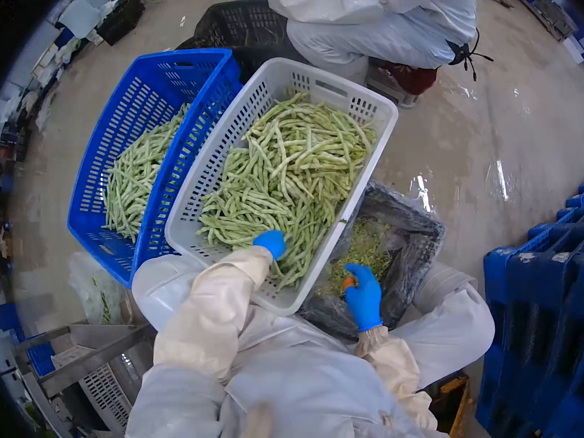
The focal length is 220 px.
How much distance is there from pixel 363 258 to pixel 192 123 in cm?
61.5

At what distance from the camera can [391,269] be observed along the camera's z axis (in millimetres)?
644

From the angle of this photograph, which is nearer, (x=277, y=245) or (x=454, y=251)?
(x=277, y=245)

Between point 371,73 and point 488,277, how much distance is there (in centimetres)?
89.0

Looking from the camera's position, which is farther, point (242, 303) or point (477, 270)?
point (477, 270)

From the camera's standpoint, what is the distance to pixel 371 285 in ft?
1.269

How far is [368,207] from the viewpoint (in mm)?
641

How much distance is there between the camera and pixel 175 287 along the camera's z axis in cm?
37.3

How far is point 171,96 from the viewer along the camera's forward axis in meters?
0.736

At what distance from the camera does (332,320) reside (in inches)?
21.87

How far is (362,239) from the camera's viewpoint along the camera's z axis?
0.706 m

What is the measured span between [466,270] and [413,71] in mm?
731

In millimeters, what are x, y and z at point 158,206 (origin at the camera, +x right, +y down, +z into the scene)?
(-309, -33, 451)

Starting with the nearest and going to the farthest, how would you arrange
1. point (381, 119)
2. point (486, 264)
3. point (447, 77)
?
point (381, 119) → point (486, 264) → point (447, 77)

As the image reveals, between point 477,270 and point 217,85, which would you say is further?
point 477,270

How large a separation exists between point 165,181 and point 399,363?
609 mm

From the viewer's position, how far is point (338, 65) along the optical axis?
0.524m

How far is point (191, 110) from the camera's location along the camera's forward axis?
424mm

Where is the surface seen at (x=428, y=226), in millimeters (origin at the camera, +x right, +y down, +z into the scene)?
(367, 16, 525)

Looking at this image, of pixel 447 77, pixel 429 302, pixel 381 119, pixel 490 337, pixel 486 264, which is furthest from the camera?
pixel 447 77

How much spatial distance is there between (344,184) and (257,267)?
12.56 inches

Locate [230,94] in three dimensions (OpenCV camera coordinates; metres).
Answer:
(-0.176, -0.346, 0.540)

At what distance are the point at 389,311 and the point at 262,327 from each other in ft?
1.171
